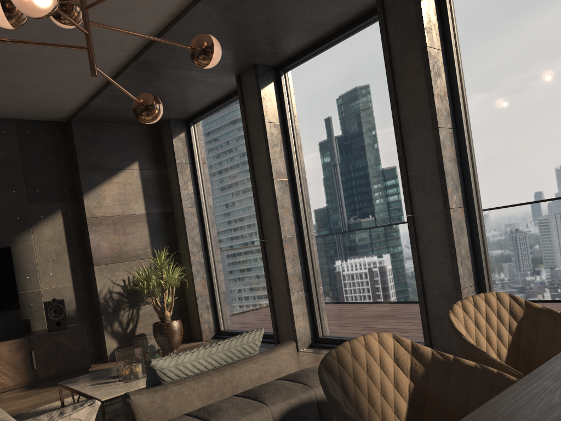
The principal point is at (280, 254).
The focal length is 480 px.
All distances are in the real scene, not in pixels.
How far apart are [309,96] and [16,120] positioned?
3.51m

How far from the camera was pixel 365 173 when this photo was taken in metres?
4.48

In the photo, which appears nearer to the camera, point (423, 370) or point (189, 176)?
point (423, 370)

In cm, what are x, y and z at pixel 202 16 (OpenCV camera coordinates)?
(-62, -189, 384)

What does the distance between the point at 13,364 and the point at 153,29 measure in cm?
361

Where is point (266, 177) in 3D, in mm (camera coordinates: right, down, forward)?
(-148, -816, 5132)

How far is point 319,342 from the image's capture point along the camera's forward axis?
5162mm

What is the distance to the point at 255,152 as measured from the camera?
522 cm

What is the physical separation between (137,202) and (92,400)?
524 centimetres

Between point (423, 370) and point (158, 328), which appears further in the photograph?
point (158, 328)

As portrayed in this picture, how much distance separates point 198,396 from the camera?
5.77ft

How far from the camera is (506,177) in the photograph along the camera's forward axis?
3.52 meters

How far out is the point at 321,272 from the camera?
16.6 feet

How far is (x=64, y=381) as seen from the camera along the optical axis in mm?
3743

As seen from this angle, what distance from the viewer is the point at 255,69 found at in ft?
16.4

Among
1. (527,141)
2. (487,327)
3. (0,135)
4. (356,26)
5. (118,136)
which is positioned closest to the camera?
(487,327)

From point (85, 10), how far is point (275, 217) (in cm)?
302

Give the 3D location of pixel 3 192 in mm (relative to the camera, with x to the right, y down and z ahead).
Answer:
(-3188, -722, 5569)

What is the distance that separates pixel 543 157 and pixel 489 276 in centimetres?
94

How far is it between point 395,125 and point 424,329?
163 centimetres

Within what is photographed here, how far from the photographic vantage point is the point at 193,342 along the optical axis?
6.54 m

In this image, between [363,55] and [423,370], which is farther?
[363,55]

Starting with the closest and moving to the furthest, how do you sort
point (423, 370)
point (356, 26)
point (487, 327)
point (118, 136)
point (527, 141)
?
point (423, 370) < point (487, 327) < point (527, 141) < point (356, 26) < point (118, 136)
